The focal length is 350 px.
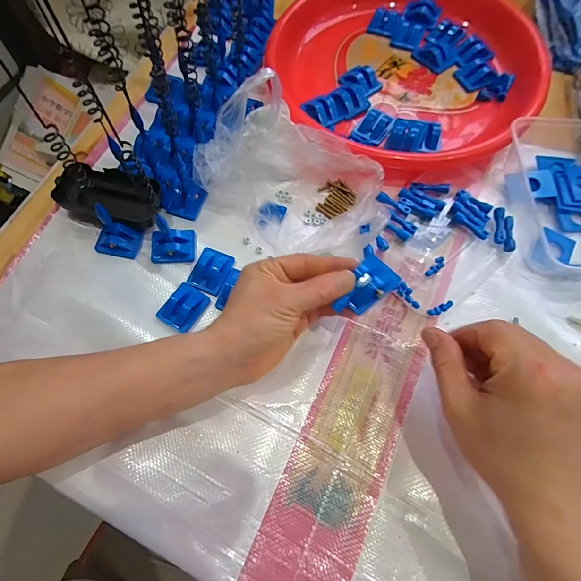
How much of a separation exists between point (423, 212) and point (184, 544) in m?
0.371

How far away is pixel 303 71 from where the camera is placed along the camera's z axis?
1.509ft

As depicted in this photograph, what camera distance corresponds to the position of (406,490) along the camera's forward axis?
0.906 ft

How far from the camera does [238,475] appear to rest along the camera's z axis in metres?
0.267

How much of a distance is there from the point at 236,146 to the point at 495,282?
28.0 centimetres

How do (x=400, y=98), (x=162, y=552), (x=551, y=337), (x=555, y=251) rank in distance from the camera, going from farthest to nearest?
(x=400, y=98) → (x=555, y=251) → (x=551, y=337) → (x=162, y=552)

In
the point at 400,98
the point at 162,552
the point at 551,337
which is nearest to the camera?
the point at 162,552

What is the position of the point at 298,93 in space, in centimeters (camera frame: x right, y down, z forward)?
(0.5, -23.4, 45.1)

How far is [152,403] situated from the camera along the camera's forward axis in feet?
0.797

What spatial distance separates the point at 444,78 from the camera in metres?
0.473

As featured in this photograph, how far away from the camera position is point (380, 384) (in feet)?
1.015

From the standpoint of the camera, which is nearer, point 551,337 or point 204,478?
point 204,478

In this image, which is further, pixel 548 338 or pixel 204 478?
pixel 548 338

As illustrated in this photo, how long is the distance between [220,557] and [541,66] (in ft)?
1.883

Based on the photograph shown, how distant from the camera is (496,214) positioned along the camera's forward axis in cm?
38.6

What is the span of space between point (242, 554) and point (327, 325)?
0.658 ft

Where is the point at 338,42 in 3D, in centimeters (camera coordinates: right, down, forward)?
(5.5, -31.1, 48.8)

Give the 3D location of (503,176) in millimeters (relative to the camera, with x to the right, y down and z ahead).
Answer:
(218, -115, 413)

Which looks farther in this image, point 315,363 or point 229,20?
point 229,20

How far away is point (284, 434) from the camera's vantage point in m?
0.285

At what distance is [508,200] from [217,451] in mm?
379

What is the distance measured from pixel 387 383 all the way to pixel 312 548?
0.143 m

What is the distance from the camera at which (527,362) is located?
8.46 inches
